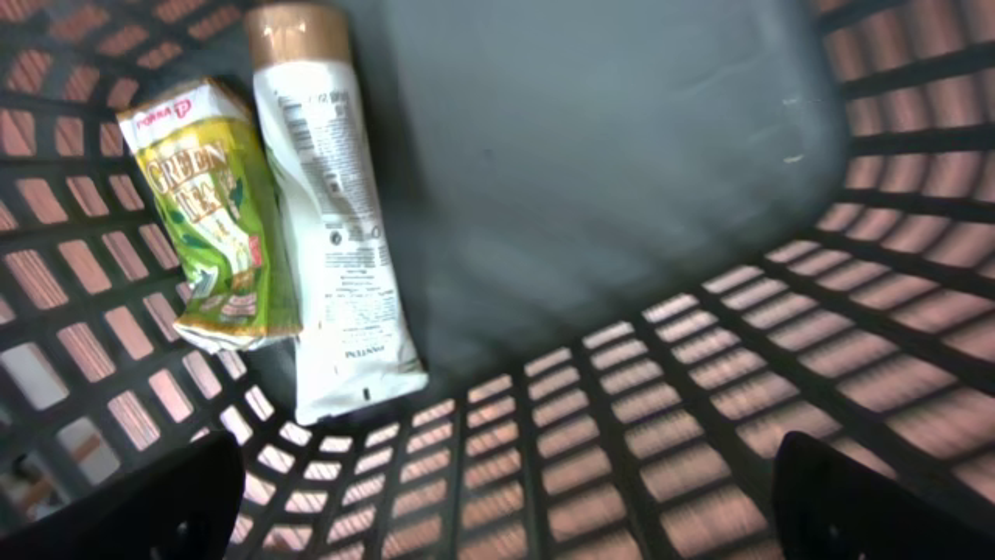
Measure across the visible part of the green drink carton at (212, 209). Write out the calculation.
True size ~ 13.2 cm
Edge pixels: (177, 86), (252, 349)
Size in the image = sqrt((252 - 177)**2 + (349 - 86)**2) = 273 px
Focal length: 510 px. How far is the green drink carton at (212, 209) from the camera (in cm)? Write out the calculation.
Distance from the camera = focal length * true size / size in the image = 510 * 13.2 / 273 = 24.7 cm
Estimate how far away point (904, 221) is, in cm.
22.3
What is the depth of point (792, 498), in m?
0.081
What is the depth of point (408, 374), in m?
0.295
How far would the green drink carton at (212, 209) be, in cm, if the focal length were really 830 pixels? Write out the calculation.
Distance from the camera = focal length * true size / size in the image = 830 * 13.2 / 273 = 40.1 cm
